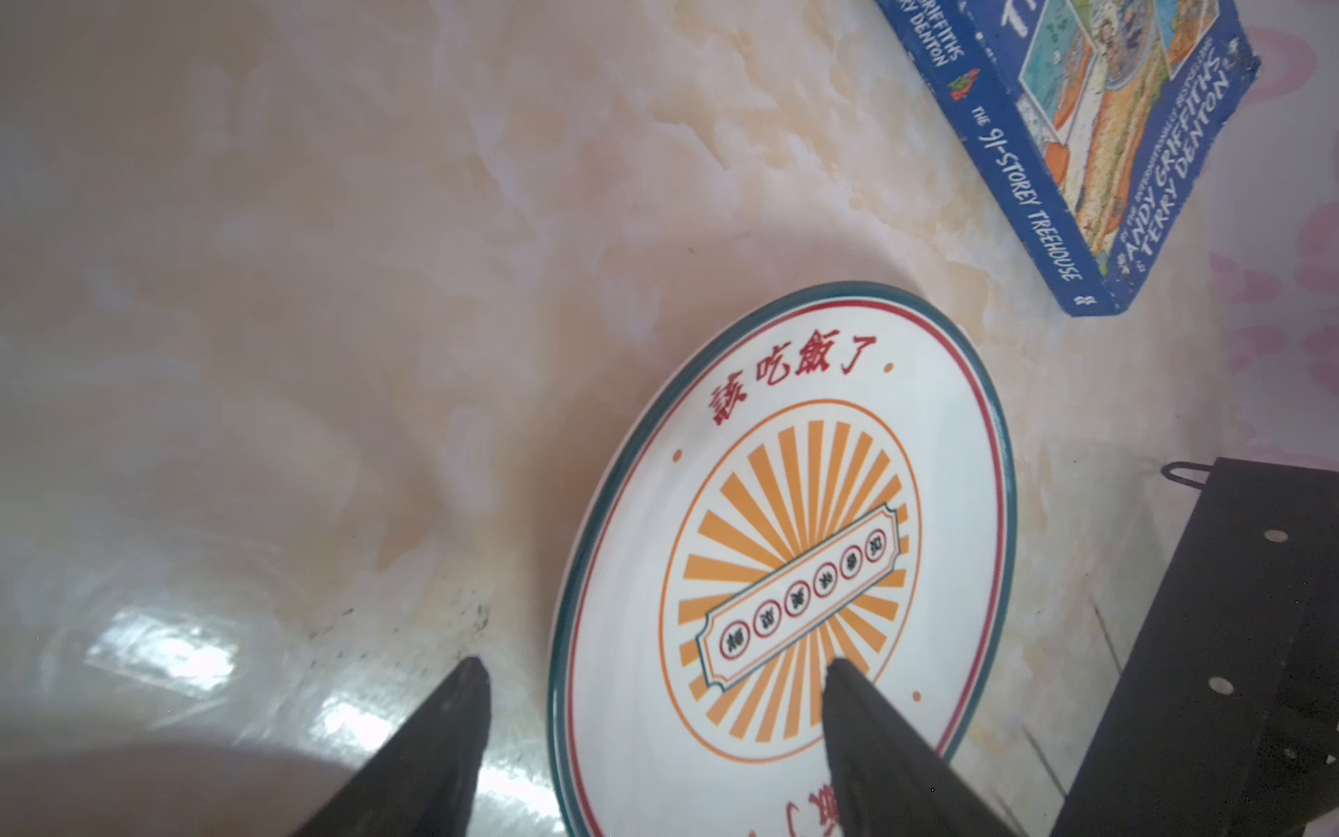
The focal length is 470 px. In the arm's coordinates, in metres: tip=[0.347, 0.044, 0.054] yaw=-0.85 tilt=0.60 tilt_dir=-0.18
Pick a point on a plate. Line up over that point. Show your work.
Plate: pixel (797, 530)
Spot straight below the gripper: (596, 623)
Gap right in the image ≈ 0.083 m
Gap up in the image ≈ 0.006 m
Image right, in the arm's axes = (cos(yaw), sin(yaw)) = (cos(-0.85), sin(-0.85)) = (0.660, -0.751)
Image up, in the arm's axes = (-sin(yaw), cos(yaw)) = (0.751, 0.660)
Move = gap right · image right + gap up · image up = 0.083 · (0.660, -0.751) + 0.006 · (0.751, 0.660) = (0.059, -0.058) m
Target = tip + move = (0.347, 0.044) + (0.059, -0.058) = (0.406, -0.014) m
Distance to move = √(0.059² + (-0.058)²) = 0.083 m
Already lined up (within 0.02 m)? 0.083 ≥ 0.02, so no
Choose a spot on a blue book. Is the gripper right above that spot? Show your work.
Blue book: pixel (1090, 94)
Spot straight below the gripper: (596, 623)
Gap right in the image ≈ 0.207 m
Gap up in the image ≈ 0.159 m
Image right, in the arm's axes = (cos(yaw), sin(yaw)) = (cos(-0.85), sin(-0.85)) = (0.660, -0.751)
Image up, in the arm's axes = (-sin(yaw), cos(yaw)) = (0.751, 0.660)
Move = gap right · image right + gap up · image up = 0.207 · (0.660, -0.751) + 0.159 · (0.751, 0.660) = (0.256, -0.051) m
Target = tip + move = (0.347, 0.044) + (0.256, -0.051) = (0.603, -0.007) m
Distance to move = √(0.256² + (-0.051)²) = 0.261 m
Lined up (within 0.02 m)? 0.261 ≥ 0.02, so no
